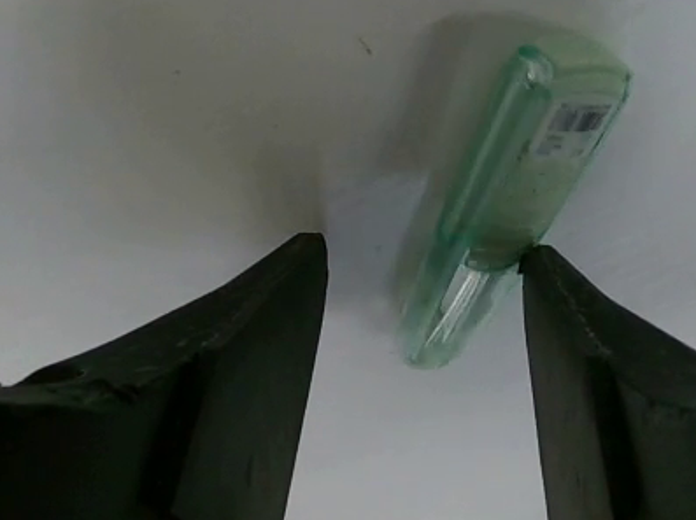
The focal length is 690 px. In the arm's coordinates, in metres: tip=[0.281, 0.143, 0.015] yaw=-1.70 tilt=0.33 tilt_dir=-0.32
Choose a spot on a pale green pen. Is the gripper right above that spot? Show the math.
Pale green pen: pixel (511, 184)
Where the gripper would land: (420, 244)
Gap right in the image ≈ 0.017 m
Gap up in the image ≈ 0.022 m
Image right, in the arm's axes = (cos(yaw), sin(yaw)) = (cos(-1.70), sin(-1.70)) = (-0.129, -0.992)
Image up, in the arm's axes = (-sin(yaw), cos(yaw)) = (0.992, -0.129)
Move = gap right × image right + gap up × image up = 0.017 × (-0.129, -0.992) + 0.022 × (0.992, -0.129) = (0.020, -0.020) m
New position = tip + move = (0.281, 0.143) + (0.020, -0.020) = (0.301, 0.123) m
Distance to move = √(0.020² + (-0.020)²) = 0.028 m
Lined up (within 0.02 m)? 0.028 ≥ 0.02, so no
